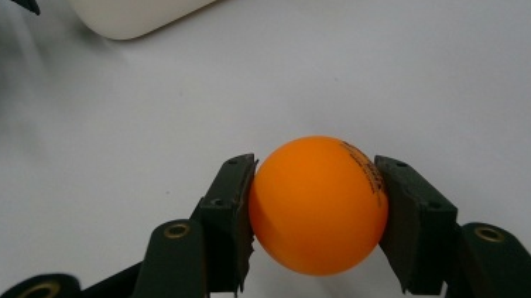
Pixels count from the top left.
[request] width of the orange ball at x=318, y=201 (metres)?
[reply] 0.036 m.
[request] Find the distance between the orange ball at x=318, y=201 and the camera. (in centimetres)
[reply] 7.4 cm.
